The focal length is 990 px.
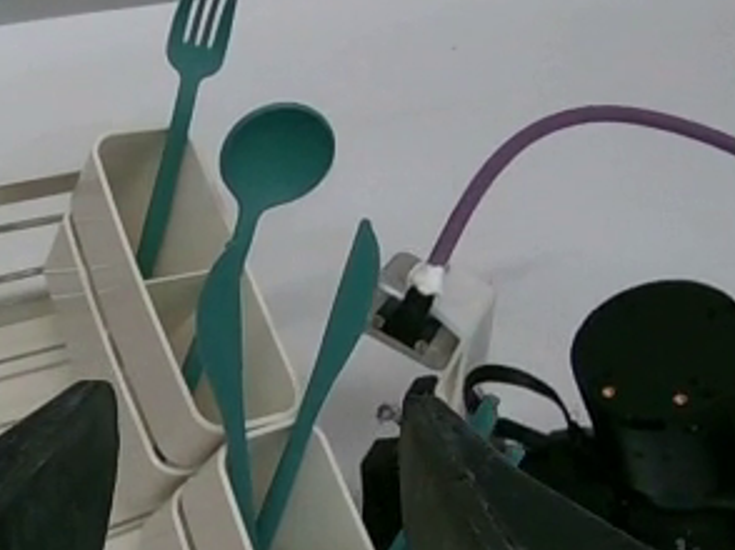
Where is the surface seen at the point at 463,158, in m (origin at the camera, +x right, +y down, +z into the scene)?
(0.065, -0.080, 0.686)

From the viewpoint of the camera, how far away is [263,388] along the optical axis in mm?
371

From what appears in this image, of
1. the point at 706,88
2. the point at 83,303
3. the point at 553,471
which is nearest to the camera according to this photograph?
the point at 553,471

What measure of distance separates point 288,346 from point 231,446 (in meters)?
0.239

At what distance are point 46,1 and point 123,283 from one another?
338 mm

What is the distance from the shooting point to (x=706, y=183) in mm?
766

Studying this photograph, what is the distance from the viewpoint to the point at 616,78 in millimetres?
784

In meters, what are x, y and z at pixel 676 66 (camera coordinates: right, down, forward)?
(0.248, -0.168, 0.817)

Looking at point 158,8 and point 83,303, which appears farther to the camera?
point 158,8

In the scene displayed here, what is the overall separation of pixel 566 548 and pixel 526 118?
26.02 inches

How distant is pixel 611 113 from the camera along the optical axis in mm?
760

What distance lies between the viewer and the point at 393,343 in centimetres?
39.3

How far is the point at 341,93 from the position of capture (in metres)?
0.671

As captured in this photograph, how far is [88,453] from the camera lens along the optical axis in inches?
5.11

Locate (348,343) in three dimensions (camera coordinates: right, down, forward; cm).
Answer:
(-0.7, 2.4, 33.8)

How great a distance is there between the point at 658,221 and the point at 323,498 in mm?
450

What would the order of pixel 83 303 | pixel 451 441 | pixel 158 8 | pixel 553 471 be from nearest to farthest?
pixel 451 441
pixel 553 471
pixel 83 303
pixel 158 8

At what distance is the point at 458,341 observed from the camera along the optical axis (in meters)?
0.381

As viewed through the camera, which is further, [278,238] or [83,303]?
[278,238]

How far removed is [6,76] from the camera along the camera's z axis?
0.579 meters

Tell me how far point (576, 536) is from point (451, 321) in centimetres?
29.0

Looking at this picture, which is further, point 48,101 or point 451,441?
point 48,101

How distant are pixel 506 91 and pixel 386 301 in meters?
0.393
